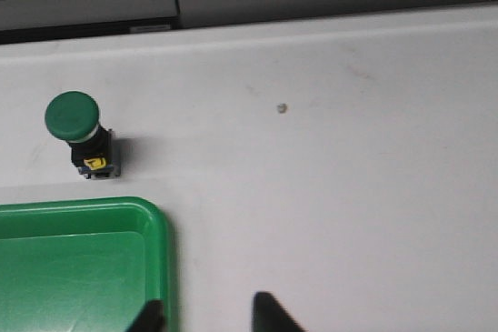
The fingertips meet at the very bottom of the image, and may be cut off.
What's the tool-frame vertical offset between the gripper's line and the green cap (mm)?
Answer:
Nudge it 22 mm up.
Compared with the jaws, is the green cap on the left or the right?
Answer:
Left, no doubt.
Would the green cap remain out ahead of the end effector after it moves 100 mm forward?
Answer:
yes
